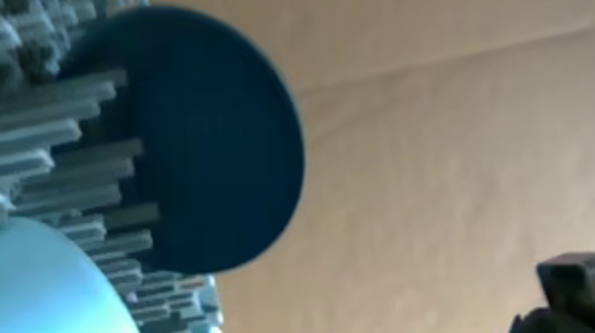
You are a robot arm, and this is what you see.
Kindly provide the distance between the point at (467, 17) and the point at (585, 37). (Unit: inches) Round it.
~6 in
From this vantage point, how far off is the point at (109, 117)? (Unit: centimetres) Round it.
Around 47 cm.
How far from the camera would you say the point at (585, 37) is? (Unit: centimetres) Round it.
Roughly 81 cm from the viewpoint.
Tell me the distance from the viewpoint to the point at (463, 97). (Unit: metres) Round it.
Somewhere near 0.83 m.
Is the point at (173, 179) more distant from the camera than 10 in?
yes
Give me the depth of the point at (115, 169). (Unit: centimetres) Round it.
Maybe 43 cm.
